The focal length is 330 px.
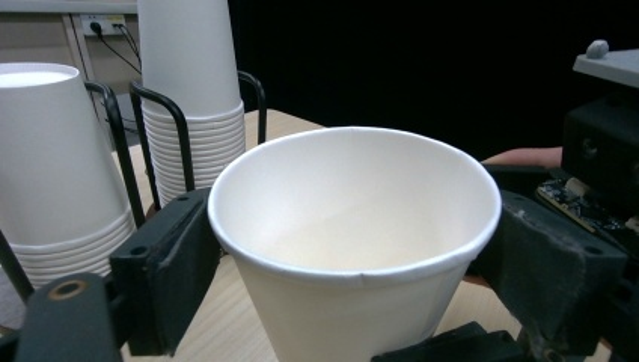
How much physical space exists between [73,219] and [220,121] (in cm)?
10.8

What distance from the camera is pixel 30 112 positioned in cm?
15.8

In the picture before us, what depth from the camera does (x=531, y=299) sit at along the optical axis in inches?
2.82

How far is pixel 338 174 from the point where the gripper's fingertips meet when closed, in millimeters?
10

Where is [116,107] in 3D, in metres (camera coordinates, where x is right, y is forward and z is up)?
(-0.114, 0.183, 0.041)

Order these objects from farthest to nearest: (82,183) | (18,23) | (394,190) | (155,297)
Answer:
(18,23)
(82,183)
(394,190)
(155,297)

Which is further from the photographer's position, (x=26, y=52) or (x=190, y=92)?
(x=26, y=52)

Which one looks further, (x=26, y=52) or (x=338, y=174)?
(x=26, y=52)

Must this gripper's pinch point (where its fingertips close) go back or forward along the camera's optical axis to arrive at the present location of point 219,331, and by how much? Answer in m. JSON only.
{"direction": "forward", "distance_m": 0.096}

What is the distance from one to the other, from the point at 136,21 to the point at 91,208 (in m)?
1.443

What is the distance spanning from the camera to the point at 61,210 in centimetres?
18.1

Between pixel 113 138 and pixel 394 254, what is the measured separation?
0.167 metres

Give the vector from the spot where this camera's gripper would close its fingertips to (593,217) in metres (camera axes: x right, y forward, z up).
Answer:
(0.089, 0.003, -0.006)

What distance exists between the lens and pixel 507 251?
0.078m

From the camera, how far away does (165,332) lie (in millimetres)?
67

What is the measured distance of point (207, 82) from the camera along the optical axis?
221 millimetres

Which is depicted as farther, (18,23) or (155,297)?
(18,23)

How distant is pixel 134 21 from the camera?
131.5cm

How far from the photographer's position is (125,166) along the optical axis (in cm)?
19.3

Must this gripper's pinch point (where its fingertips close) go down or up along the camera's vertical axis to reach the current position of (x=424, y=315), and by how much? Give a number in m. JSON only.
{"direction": "down", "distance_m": 0.021}

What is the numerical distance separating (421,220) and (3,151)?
7.73 inches

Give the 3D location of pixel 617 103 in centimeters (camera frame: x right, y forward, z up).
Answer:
(10.6, 11.6, 2.8)

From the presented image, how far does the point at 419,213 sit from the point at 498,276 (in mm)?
28

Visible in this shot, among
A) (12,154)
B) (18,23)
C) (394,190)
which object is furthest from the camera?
(18,23)

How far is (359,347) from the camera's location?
0.071 m

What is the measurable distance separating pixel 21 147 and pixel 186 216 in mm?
146

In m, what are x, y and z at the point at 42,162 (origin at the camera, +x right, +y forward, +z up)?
(-0.144, 0.168, 0.010)
